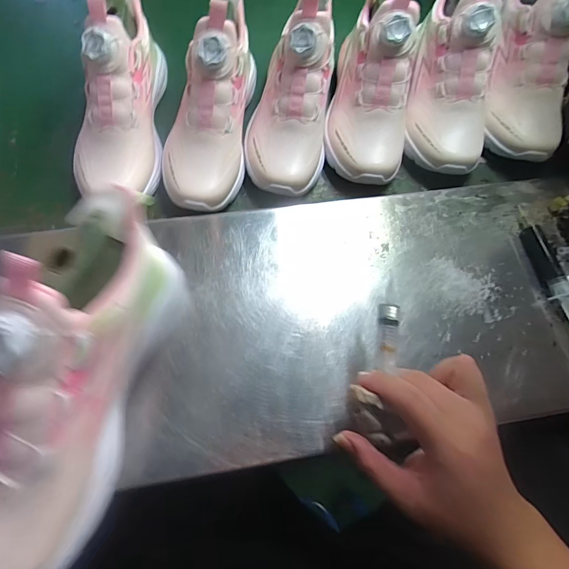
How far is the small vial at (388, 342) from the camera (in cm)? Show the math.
Edge pixels: (389, 304), (388, 371)
Actual size ≈ 5.2 cm
Size in the image = sqrt((389 - 388)^2 + (371 - 304)^2) = 67 px
Focal length ≈ 370 px
Depth = focal length * actual size / size in the image = 370 * 5.2 / 67 = 28.7 cm
